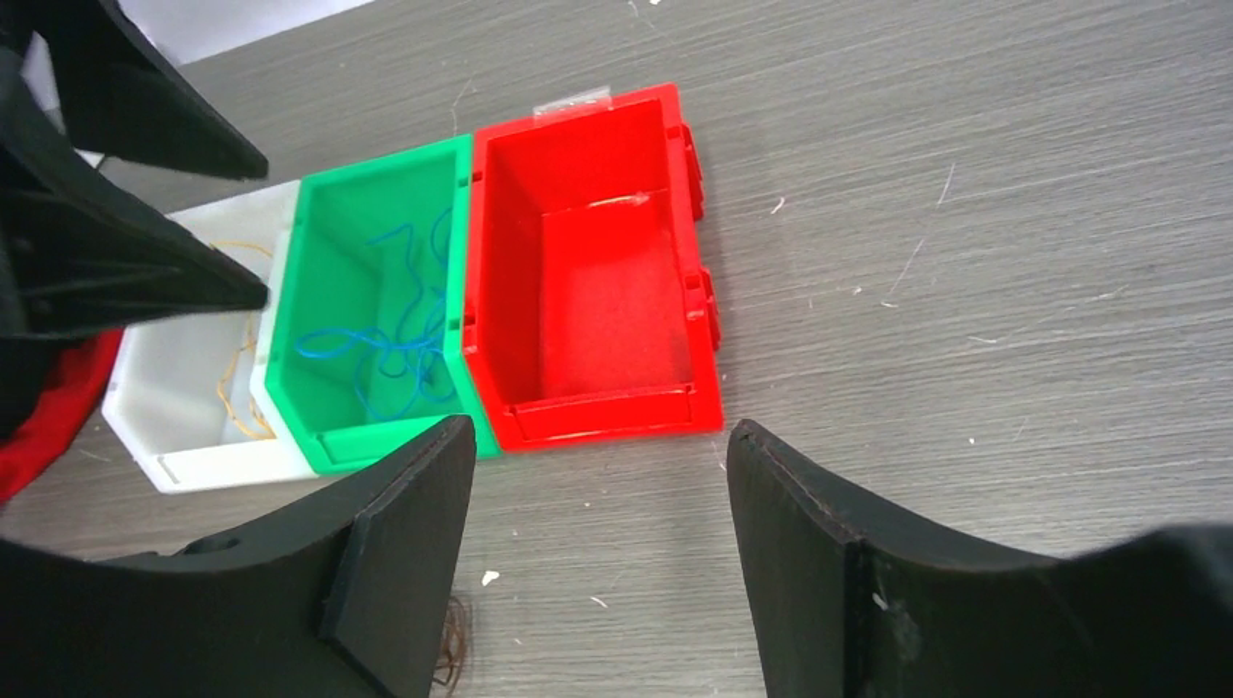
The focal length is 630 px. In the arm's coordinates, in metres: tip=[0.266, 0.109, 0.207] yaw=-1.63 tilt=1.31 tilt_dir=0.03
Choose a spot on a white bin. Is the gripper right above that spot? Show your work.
White bin: at (165, 413)
Where the gripper would land: (721, 541)
Gap right in the image ≈ -0.342 m
Gap up in the image ≈ 0.086 m
Image right, in the arm's axes = (cos(yaw), sin(yaw)) = (cos(-1.63), sin(-1.63)) = (-0.059, -0.998)
Image up, in the arm's axes = (-sin(yaw), cos(yaw)) = (0.998, -0.059)
Move = gap right × image right + gap up × image up = -0.342 × (-0.059, -0.998) + 0.086 × (0.998, -0.059) = (0.106, 0.336) m
Goal = tip + move = (0.266, 0.109) + (0.106, 0.336) = (0.372, 0.445) m
Length of the move = √(0.106² + 0.336²) = 0.352 m
Lined up (within 0.02 m)? 0.352 ≥ 0.02, so no
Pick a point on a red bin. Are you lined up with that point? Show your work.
Red bin: at (588, 311)
Where the gripper would land: (721, 541)
Gap right in the image ≈ -0.070 m
Gap up in the image ≈ 0.139 m
Image right, in the arm's axes = (cos(yaw), sin(yaw)) = (cos(-1.63), sin(-1.63)) = (-0.059, -0.998)
Image up, in the arm's axes = (-sin(yaw), cos(yaw)) = (0.998, -0.059)
Move = gap right × image right + gap up × image up = -0.070 × (-0.059, -0.998) + 0.139 × (0.998, -0.059) = (0.143, 0.062) m
Goal = tip + move = (0.266, 0.109) + (0.143, 0.062) = (0.409, 0.171) m
Length of the move = √(0.143² + 0.062²) = 0.156 m
Lined up (within 0.02 m)? 0.156 ≥ 0.02, so no
